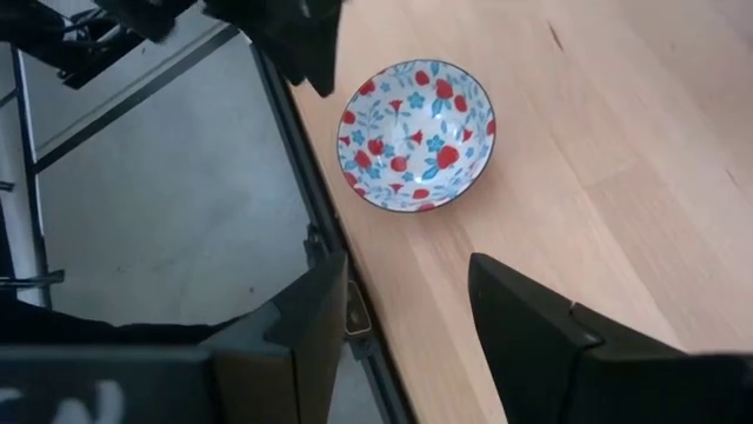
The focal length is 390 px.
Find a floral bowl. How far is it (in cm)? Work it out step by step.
Location: (417, 130)
Endpoints: (338, 136), (494, 136)
Apparent size = 494 - 338 = 156 px
Actual size ≈ 12.2 cm
Depth = focal length × actual size / apparent size = 390 × 12.2 / 156 = 30.5 cm
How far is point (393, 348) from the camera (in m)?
0.323
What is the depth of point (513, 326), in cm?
8.2
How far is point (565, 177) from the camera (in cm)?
30.2
